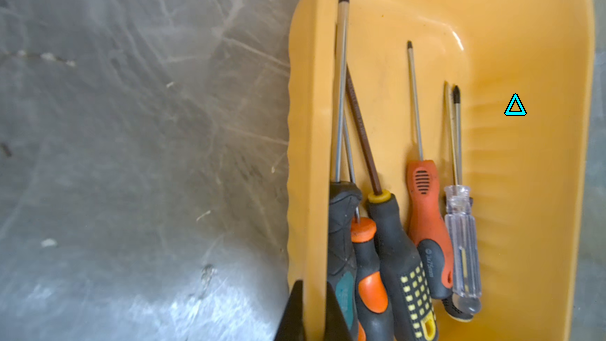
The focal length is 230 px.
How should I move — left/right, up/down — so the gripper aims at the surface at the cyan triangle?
0.135 m right, 0.051 m up
